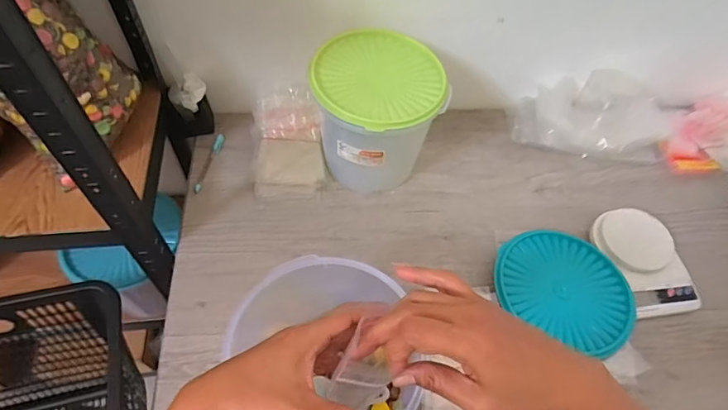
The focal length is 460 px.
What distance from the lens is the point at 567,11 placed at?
841 mm

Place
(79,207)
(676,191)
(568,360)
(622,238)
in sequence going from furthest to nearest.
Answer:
(676,191), (622,238), (79,207), (568,360)

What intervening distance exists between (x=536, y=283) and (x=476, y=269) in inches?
3.66

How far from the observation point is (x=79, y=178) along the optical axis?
21.63 inches

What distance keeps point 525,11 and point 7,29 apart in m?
0.795

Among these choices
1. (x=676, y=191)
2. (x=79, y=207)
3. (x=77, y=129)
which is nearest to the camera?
(x=77, y=129)

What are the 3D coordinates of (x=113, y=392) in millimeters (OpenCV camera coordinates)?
(-317, 237, 585)

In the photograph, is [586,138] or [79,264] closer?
[79,264]

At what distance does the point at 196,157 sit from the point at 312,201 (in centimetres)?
23.0

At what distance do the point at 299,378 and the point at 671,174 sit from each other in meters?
0.818

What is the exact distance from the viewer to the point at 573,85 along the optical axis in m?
0.878

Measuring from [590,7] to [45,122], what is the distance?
0.846 meters

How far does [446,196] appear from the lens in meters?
0.819

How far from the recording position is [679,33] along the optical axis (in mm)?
767

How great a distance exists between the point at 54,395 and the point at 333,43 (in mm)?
797

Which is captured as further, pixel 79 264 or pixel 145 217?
pixel 79 264

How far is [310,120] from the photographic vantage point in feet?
2.685

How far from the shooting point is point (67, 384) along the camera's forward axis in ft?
2.726

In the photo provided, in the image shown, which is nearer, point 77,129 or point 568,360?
point 568,360

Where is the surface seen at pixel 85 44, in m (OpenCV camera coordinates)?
(-0.364, -0.210, 0.605)

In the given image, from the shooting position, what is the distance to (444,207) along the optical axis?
2.648 ft

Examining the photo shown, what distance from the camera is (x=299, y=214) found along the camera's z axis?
30.67 inches

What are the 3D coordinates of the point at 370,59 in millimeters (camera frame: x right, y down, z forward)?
(10, -226, 720)
